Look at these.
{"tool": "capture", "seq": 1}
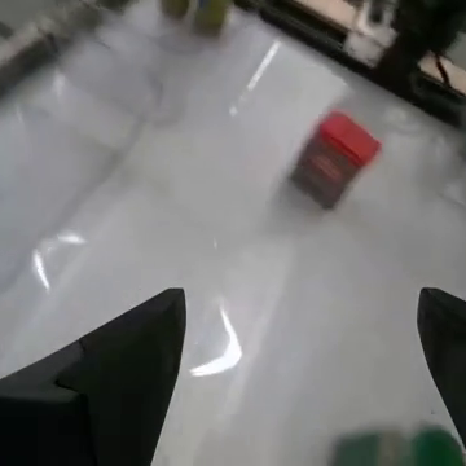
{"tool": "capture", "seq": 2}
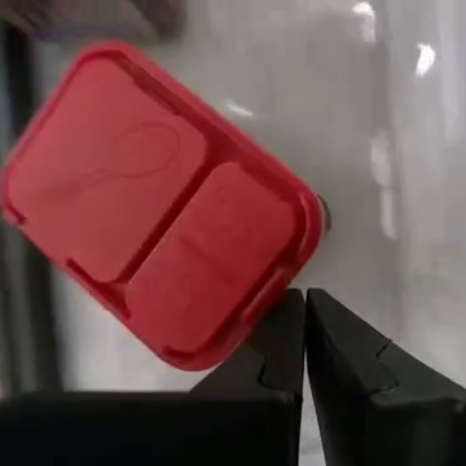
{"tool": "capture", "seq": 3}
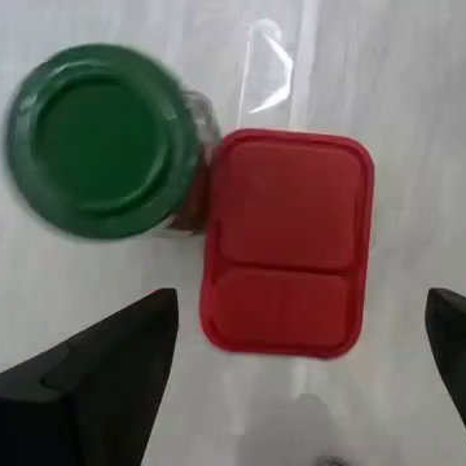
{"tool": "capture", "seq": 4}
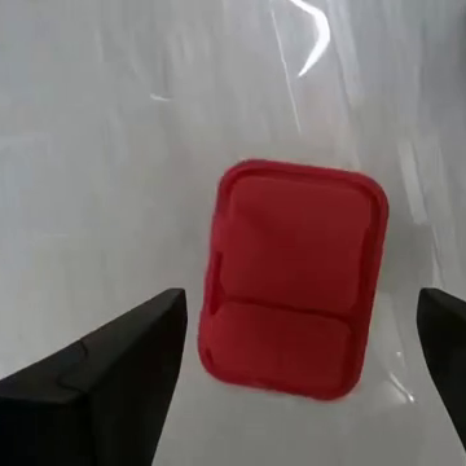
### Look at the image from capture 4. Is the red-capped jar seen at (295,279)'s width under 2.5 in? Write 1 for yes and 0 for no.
1

